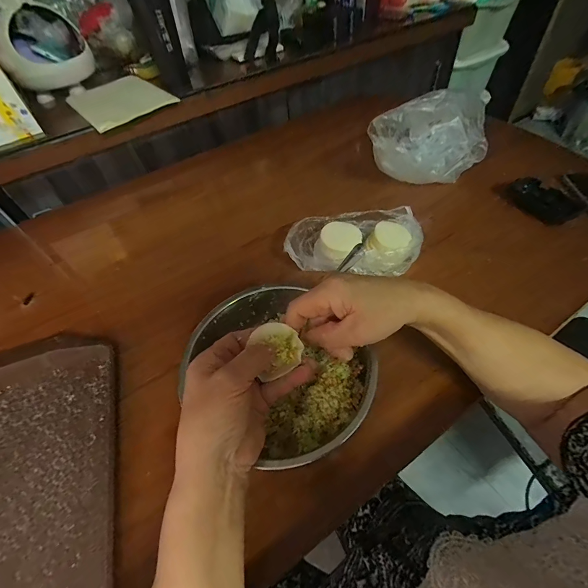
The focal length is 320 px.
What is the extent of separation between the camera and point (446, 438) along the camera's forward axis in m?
1.05

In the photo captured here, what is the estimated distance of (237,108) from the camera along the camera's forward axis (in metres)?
0.87

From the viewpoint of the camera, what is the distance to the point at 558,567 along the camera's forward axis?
208 mm

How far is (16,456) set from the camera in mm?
347

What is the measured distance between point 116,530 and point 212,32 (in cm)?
120.3

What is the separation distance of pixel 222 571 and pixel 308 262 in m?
0.35

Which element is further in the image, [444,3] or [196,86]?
[444,3]

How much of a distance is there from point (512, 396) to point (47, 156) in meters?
0.94

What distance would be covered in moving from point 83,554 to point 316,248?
16.60 inches

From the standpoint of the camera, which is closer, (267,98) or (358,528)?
(358,528)

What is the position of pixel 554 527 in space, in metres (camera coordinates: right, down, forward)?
(0.197, 0.177, 0.238)

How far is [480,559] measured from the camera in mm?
239

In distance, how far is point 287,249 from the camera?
1.541ft

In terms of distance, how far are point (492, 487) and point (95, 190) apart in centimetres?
145.0

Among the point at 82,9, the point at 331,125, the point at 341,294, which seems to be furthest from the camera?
the point at 331,125

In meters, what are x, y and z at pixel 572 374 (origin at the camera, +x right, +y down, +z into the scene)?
(0.264, 0.076, 0.299)

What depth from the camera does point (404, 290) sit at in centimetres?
28.0

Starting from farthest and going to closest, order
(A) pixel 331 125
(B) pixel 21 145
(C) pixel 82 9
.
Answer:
(A) pixel 331 125 > (C) pixel 82 9 > (B) pixel 21 145

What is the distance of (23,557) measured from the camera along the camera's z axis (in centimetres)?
29.1

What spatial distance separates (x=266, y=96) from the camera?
893 mm

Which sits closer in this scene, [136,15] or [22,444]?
[22,444]

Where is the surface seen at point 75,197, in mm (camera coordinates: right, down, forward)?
(-535, -236, 772)

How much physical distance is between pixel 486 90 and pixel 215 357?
1980 millimetres
